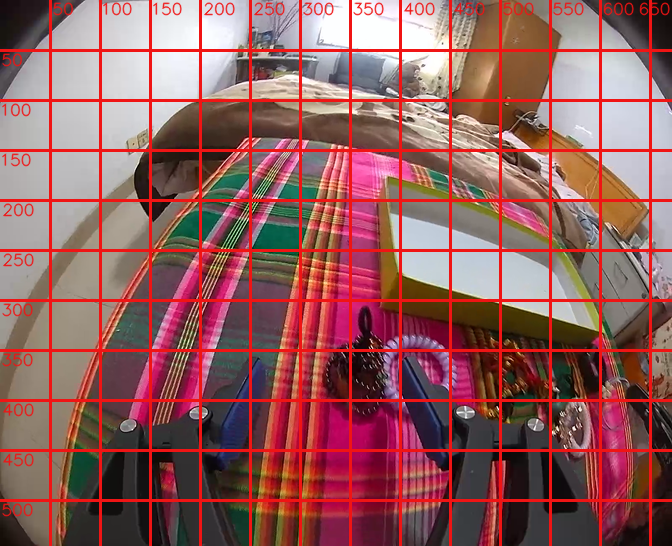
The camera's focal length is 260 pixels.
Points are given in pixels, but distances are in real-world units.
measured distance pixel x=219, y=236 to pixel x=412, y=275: 0.158m
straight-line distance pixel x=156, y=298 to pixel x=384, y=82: 2.846m
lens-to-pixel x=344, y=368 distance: 0.132m
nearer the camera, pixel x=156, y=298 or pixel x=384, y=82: Pixel x=156, y=298
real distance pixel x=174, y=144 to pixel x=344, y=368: 0.741m
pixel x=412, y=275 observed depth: 0.200m
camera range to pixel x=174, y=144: 0.524m
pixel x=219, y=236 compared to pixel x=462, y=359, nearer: Pixel x=462, y=359
